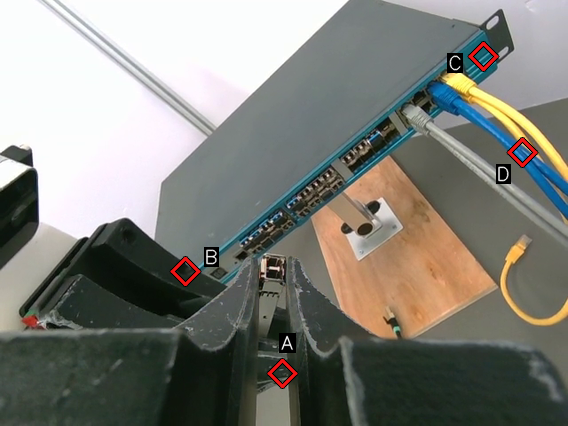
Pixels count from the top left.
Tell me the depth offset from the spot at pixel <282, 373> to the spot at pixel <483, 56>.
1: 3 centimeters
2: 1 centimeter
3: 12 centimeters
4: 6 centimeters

3

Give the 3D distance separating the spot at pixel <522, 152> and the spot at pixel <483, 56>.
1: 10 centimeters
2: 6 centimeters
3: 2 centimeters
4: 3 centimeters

1

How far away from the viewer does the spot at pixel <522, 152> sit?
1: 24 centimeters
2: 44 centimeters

1

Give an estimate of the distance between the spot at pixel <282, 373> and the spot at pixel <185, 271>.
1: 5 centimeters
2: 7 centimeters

2

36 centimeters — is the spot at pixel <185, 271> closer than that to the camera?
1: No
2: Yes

2

